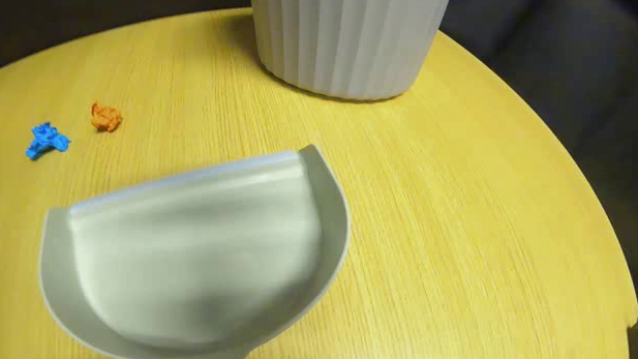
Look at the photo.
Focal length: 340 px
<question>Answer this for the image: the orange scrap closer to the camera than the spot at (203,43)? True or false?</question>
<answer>true</answer>
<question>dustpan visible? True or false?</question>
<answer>true</answer>
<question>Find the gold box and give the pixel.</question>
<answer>no gold box in view</answer>
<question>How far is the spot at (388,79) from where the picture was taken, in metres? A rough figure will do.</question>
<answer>0.30 m</answer>
